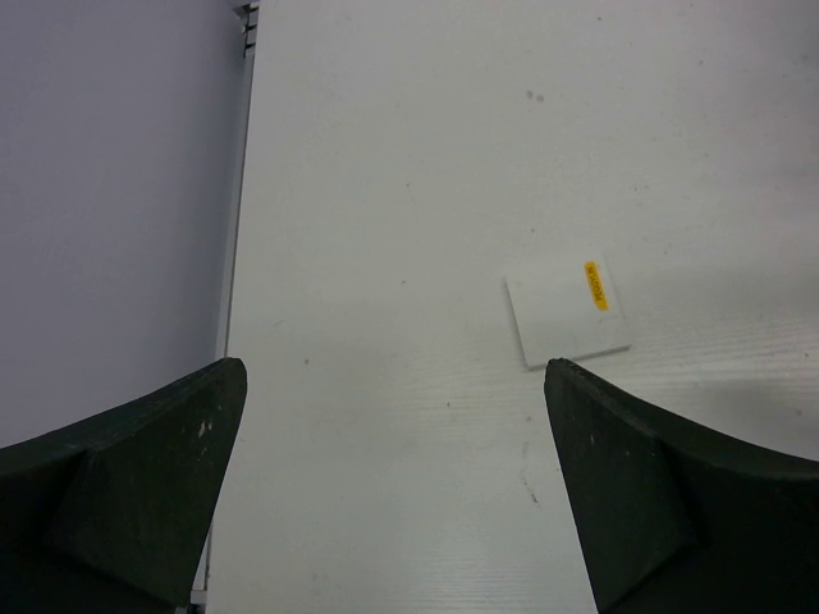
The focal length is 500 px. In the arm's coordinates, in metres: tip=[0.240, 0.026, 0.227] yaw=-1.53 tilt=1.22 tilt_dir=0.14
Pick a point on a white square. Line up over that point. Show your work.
White square: pixel (564, 297)
Spot straight below the gripper: (494, 434)
Offset right in the image ≈ 0.059 m
Offset up in the image ≈ 0.097 m
Image right, in the arm's axes = (cos(yaw), sin(yaw)) = (cos(-1.53), sin(-1.53)) = (0.041, -0.999)
Image up, in the arm's axes = (-sin(yaw), cos(yaw)) = (0.999, 0.041)
Move = offset right × image right + offset up × image up = 0.059 × (0.041, -0.999) + 0.097 × (0.999, 0.041) = (0.099, -0.055) m
New position = tip + move = (0.240, 0.026) + (0.099, -0.055) = (0.339, -0.029) m
Length of the move = √(0.099² + (-0.055)²) = 0.113 m
Lined up before moving (within 0.02 m)? 0.113 ≥ 0.02, so no
